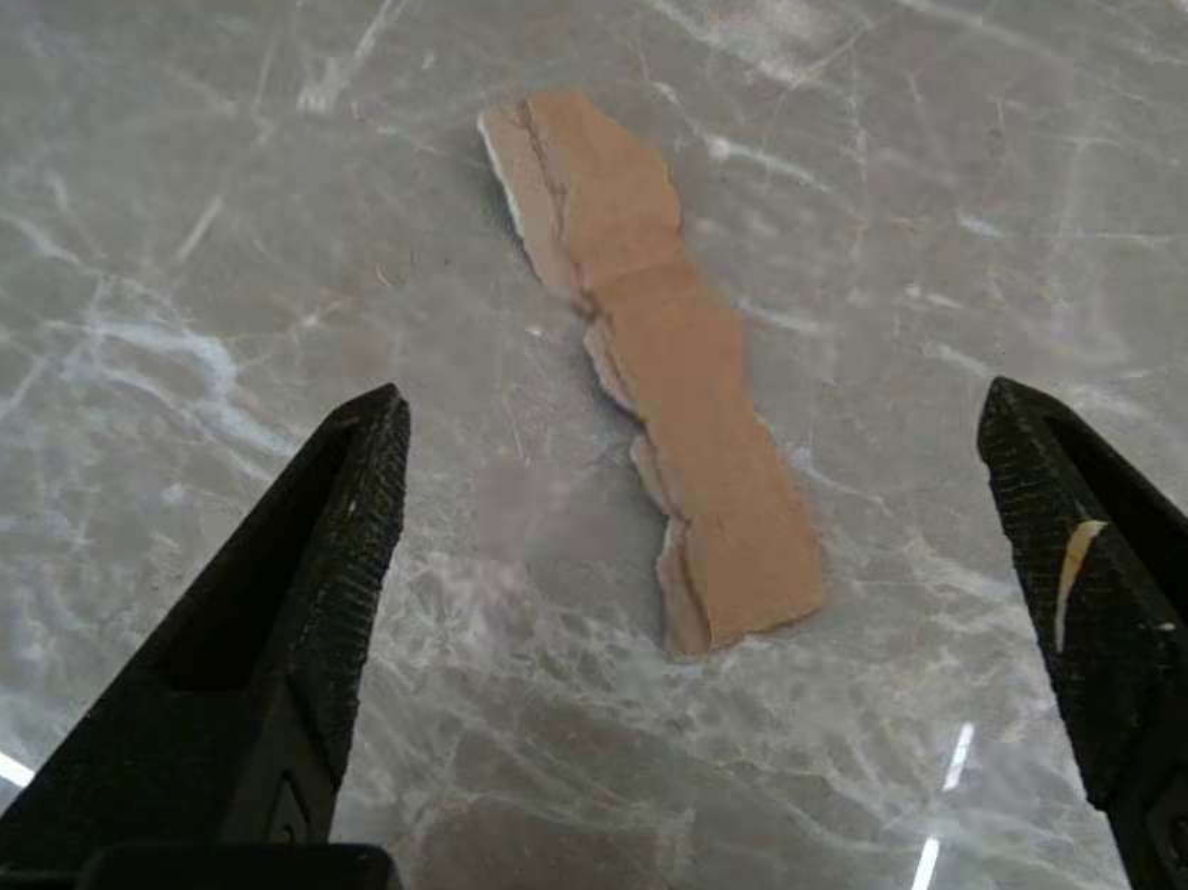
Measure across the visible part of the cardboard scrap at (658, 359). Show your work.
Actual size: about 3.1 cm
Opposite edges: (600, 381), (741, 329)
Size in pixels = sqrt((741 - 600)^2 + (381 - 329)^2) = 150 px
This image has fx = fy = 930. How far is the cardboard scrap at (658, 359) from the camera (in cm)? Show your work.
Distance = focal length * actual size / size in pixels = 930 * 3.1 / 150 = 19.2 cm
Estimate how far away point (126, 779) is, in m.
0.066
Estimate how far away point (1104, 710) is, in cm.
8.4
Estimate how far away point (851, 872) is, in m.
0.142
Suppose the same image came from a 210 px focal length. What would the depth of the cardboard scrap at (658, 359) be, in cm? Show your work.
Distance = focal length * actual size / size in pixels = 210 * 3.1 / 150 = 4.3 cm
